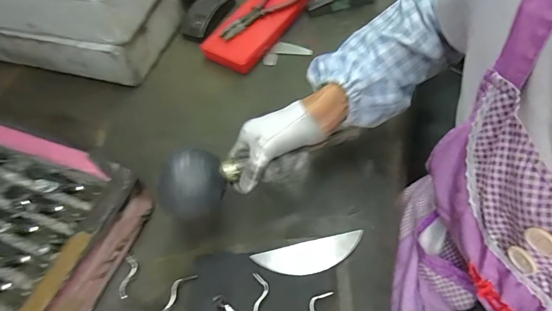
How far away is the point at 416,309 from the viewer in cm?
41.9

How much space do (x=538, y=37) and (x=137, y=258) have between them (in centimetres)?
48.8

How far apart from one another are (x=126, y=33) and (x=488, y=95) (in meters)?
0.54

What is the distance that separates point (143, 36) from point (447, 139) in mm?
537

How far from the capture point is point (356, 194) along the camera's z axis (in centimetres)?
51.7

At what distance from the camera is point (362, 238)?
0.48 metres

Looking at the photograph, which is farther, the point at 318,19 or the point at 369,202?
the point at 318,19

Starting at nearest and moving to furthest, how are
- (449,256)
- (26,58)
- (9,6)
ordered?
(449,256), (9,6), (26,58)

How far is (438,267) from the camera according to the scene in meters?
0.38

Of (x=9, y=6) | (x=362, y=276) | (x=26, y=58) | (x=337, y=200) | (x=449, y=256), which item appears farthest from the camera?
(x=26, y=58)

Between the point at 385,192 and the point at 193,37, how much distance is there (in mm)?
463

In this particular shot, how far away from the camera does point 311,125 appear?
0.40 m

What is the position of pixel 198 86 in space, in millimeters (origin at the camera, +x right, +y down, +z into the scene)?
(-136, -123, 664)

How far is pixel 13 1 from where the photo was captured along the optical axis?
563 mm

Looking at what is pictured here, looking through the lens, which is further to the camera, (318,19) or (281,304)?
(318,19)

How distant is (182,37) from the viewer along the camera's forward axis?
0.72 meters

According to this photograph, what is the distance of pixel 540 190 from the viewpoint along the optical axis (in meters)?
0.20

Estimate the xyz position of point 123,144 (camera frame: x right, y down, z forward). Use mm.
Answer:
(-236, -18, 597)

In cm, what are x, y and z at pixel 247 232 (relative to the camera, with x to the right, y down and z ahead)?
(-3.7, 10.3, 50.5)

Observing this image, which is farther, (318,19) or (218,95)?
(318,19)

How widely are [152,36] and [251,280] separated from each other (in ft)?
1.52

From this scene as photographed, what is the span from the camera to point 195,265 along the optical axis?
0.48 m

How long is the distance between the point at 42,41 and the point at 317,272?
0.58m
